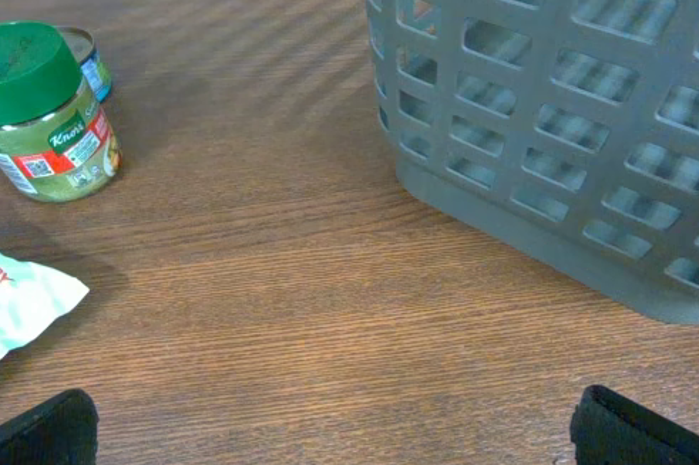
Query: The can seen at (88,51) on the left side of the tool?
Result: Yes.
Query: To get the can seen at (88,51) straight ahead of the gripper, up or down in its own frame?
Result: Up.
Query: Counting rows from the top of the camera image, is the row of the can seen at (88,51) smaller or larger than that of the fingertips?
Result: Smaller.
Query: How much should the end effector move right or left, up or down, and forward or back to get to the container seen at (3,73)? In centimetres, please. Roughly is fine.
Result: Left: 18cm, then up: 5cm, then forward: 18cm.
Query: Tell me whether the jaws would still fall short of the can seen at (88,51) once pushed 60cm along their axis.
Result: No.
